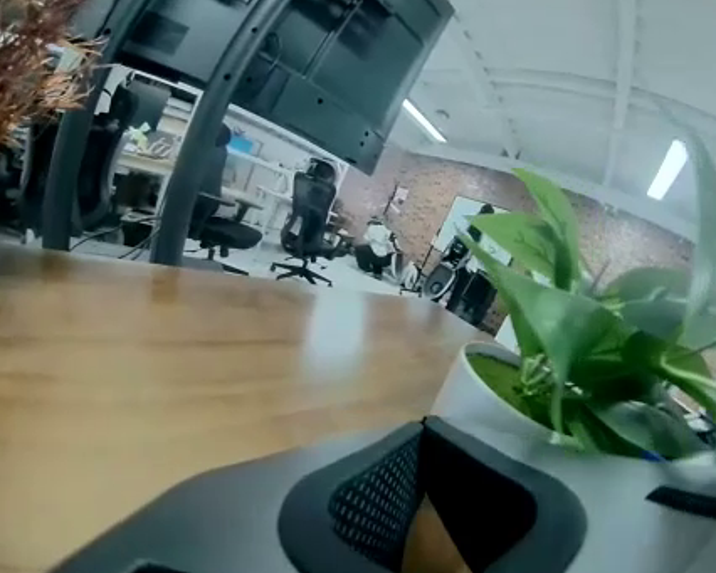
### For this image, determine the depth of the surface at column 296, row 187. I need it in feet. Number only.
7.2

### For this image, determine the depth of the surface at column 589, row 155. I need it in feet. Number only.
7.0

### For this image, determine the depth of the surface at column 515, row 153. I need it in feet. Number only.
10.2

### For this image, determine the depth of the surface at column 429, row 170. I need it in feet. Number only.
13.6

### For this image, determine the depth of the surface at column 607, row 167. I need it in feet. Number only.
6.6

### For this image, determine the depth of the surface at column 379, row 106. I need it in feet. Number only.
2.1

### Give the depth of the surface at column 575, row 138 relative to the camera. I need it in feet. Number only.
6.8

